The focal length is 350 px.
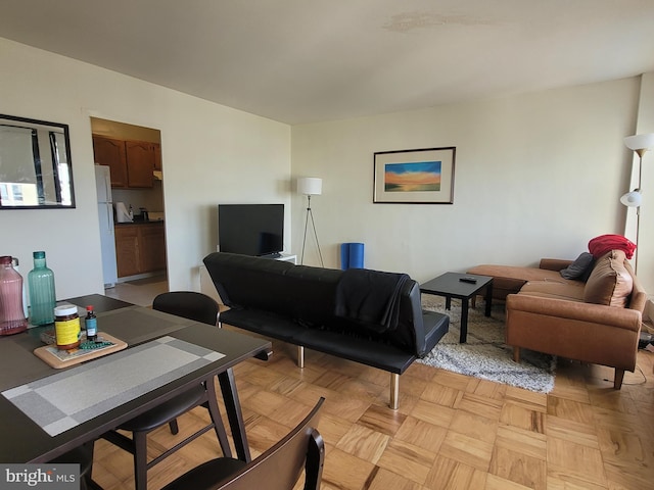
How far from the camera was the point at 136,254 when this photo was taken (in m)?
5.33

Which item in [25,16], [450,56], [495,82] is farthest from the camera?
[495,82]

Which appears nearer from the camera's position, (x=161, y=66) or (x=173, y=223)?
(x=161, y=66)

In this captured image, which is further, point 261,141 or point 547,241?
point 261,141

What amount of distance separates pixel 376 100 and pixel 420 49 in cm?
147

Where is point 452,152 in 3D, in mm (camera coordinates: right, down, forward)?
(1647, -1217, 4586)

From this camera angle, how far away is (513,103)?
416 centimetres

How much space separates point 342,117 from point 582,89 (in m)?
2.97

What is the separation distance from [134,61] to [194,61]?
1.84ft

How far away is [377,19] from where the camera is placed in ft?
7.96

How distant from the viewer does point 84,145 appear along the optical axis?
3.26 metres

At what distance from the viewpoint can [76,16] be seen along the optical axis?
7.97 feet

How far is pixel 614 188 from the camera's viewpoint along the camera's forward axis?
3758 mm

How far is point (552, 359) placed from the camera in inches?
111

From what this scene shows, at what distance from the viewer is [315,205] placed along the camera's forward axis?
579cm

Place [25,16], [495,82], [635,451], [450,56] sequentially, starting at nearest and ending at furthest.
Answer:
1. [635,451]
2. [25,16]
3. [450,56]
4. [495,82]

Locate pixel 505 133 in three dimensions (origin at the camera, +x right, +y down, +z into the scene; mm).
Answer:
(2173, -1363, 4246)

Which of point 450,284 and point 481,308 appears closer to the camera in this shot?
point 450,284

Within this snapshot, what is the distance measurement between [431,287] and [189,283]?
2950 millimetres

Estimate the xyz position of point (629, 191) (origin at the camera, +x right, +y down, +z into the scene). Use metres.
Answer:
(3.14, -0.56, 3.61)

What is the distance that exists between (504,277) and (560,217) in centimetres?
104

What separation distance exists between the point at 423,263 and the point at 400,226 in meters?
0.64

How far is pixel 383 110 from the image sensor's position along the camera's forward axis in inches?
191
